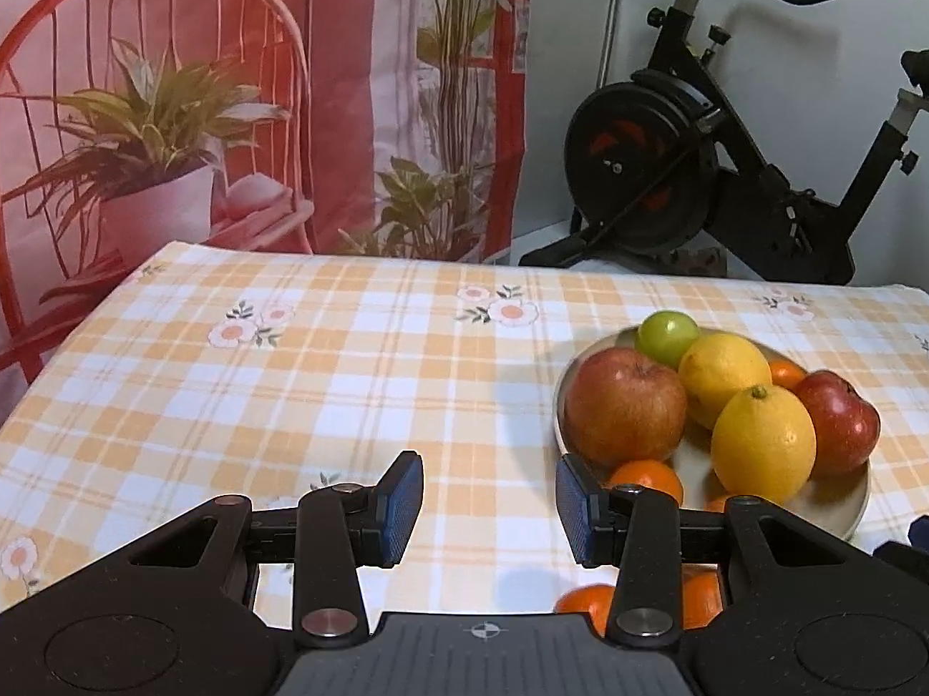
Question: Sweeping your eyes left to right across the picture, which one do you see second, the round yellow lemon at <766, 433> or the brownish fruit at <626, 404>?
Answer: the round yellow lemon

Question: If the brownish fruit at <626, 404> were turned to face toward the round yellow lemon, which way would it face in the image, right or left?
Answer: right

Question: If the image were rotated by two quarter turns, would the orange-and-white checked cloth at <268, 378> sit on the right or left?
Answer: right

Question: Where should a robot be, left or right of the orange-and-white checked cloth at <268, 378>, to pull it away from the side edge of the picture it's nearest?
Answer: right

